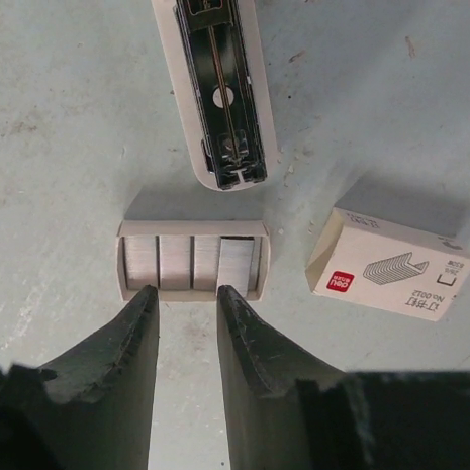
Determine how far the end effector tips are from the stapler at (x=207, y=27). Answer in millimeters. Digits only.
83
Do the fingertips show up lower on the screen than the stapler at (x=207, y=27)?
yes
